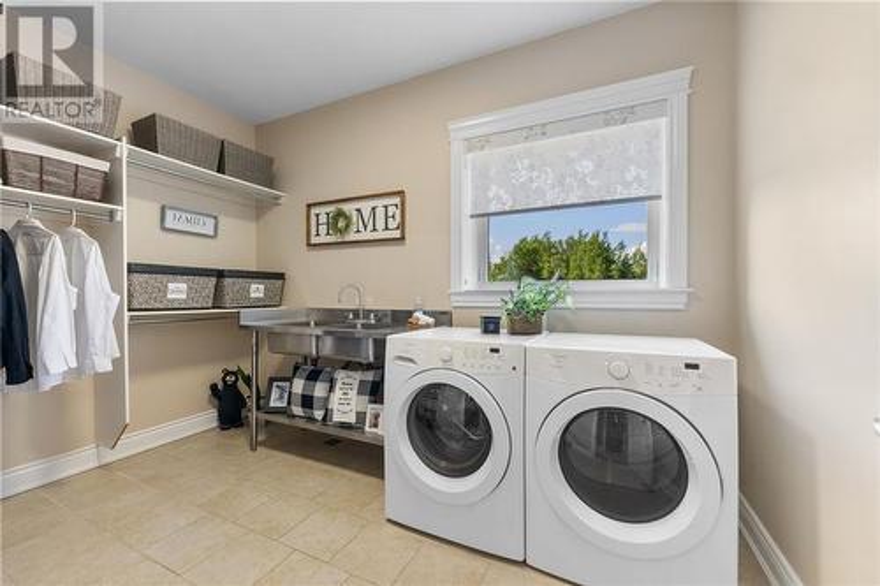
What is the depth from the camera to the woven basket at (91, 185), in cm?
186.3
